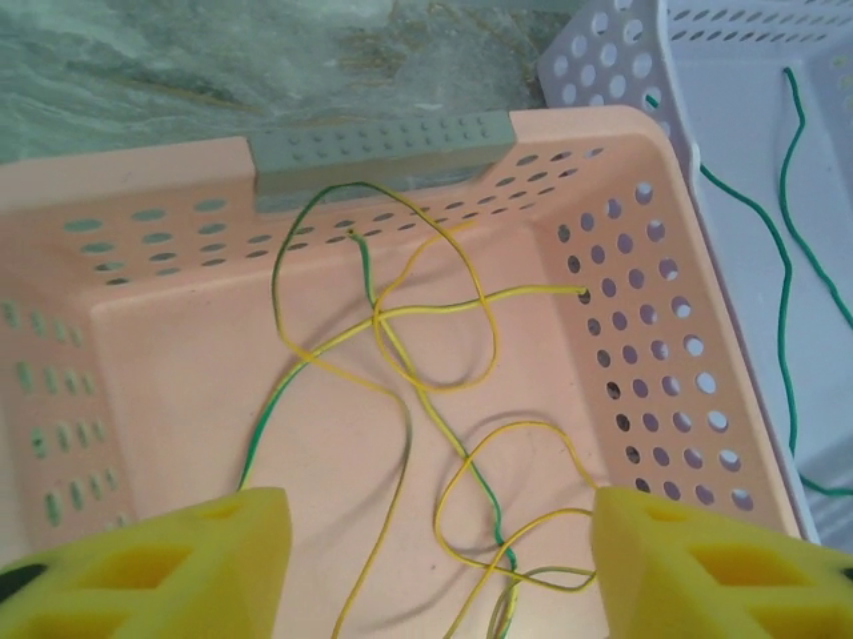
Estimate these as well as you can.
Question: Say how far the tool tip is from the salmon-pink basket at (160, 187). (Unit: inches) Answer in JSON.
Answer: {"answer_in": 4}

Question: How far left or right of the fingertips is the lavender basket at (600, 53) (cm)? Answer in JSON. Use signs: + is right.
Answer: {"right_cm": 7}

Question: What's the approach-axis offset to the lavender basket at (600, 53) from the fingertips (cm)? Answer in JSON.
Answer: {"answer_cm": 19}

